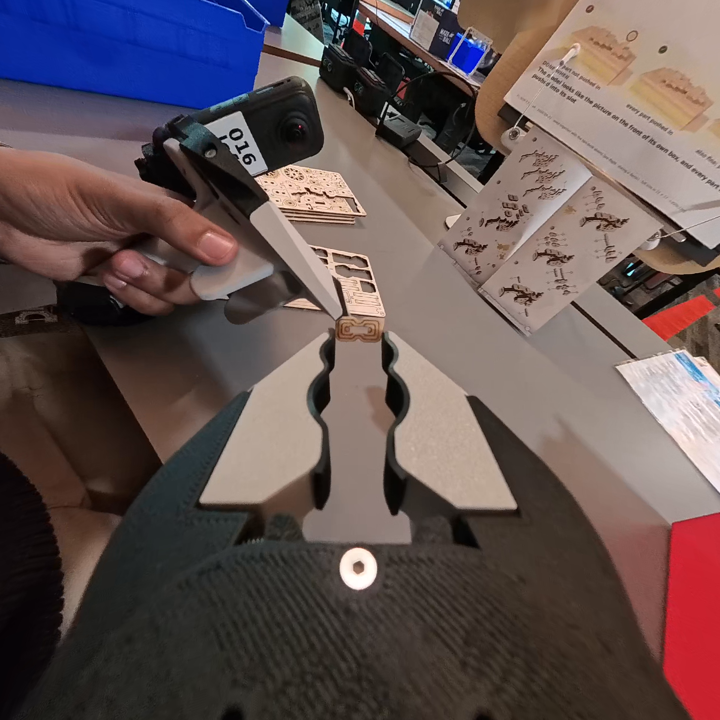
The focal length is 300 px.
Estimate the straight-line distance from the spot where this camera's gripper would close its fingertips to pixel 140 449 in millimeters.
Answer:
220

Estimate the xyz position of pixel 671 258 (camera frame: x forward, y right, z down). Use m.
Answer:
(0.338, 0.349, -0.114)

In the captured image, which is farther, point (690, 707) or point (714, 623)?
point (714, 623)

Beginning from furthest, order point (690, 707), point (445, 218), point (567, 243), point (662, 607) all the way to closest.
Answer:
point (445, 218) → point (567, 243) → point (662, 607) → point (690, 707)

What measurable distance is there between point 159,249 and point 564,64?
0.458 meters

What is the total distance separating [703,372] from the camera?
545mm

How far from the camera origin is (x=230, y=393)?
0.667 feet

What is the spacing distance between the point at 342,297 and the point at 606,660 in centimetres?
14.3

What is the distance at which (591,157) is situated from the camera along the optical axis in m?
0.337

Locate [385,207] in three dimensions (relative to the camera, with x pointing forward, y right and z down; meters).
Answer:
(0.438, 0.037, -0.221)

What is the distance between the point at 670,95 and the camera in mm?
305

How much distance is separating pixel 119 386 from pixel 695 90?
1.853ft

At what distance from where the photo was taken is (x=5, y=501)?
16.0 cm

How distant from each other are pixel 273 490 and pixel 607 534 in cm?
32.5

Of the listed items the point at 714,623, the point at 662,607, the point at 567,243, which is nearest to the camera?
the point at 714,623

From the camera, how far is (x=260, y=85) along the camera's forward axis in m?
0.507

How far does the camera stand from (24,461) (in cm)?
20.3

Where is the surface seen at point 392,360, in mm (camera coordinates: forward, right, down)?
(120, 13, 0)

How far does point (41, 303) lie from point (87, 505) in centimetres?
73.6

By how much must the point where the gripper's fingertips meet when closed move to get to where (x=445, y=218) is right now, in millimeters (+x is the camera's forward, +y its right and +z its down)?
(344, 141, -218)

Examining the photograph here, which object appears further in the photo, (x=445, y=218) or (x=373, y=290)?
(x=445, y=218)

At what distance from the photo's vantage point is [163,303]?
7.27 inches

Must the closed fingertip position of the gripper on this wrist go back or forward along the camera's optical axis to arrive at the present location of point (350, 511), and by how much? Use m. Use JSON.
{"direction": "forward", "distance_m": 0.038}

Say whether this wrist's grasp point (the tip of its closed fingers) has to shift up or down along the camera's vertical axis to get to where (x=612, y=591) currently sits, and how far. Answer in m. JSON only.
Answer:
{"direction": "down", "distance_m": 0.053}

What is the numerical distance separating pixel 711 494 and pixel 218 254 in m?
0.558

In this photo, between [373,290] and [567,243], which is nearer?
[373,290]

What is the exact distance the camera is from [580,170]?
0.332 metres
